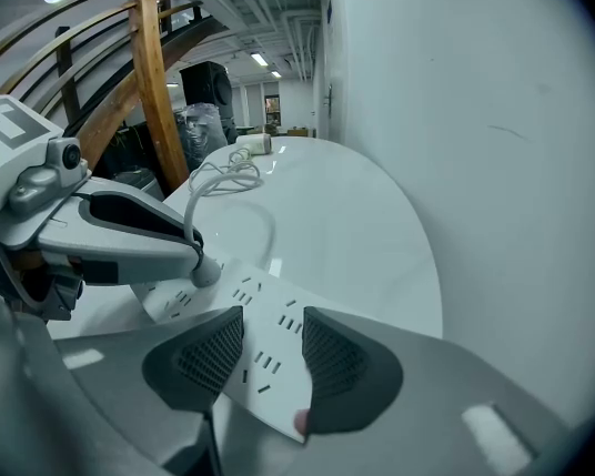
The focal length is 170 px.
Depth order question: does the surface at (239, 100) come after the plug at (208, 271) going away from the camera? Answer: Yes
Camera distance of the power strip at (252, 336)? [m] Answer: 0.104 meters
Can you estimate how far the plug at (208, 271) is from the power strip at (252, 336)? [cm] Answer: 6.6 centimeters
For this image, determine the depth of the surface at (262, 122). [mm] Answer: 4596 millimeters
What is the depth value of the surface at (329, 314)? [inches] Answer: 3.6 inches
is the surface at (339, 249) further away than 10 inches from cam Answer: No
